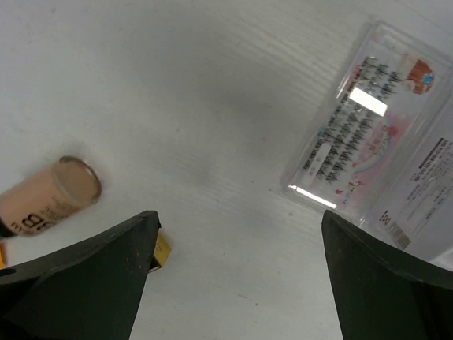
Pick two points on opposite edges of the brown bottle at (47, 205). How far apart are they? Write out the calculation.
Actual size: about 3.2 cm
Edges: (32, 176), (57, 222)
Size in pixels = sqrt((57 - 32)^2 + (222 - 176)^2) = 52 px
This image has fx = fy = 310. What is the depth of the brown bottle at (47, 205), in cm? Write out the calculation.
Distance from the camera = focal length * actual size / size in pixels = 310 * 3.2 / 52 = 19.1 cm
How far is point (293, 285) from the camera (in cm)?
24.3
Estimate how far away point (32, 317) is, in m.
0.07
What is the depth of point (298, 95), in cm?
19.6
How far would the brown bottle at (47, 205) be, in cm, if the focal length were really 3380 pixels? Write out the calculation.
Distance from the camera = focal length * actual size / size in pixels = 3380 * 3.2 / 52 = 208.0 cm
